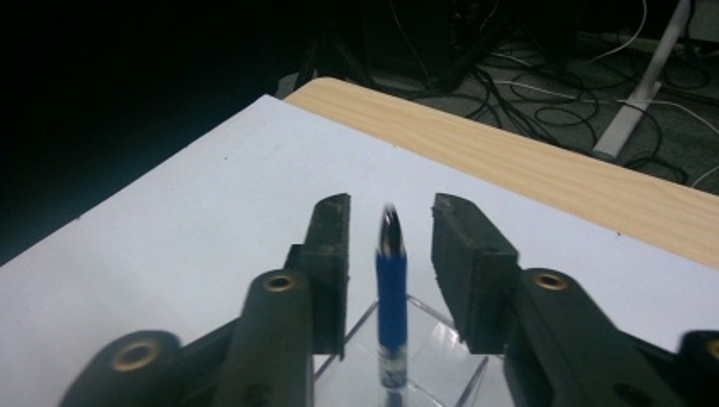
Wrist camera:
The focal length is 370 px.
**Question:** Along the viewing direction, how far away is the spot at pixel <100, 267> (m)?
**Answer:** It's about 0.307 meters away.

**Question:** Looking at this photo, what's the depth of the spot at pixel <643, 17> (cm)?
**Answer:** It's 139.9 centimeters away.

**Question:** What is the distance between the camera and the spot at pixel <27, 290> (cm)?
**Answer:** It's about 30.0 centimeters away.

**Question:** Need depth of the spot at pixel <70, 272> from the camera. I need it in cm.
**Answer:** That's 30.7 centimeters.

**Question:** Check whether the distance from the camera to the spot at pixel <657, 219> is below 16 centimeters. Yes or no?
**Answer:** No.

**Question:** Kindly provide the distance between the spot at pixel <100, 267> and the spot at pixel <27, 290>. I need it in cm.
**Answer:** Roughly 5.8 centimeters in a straight line.

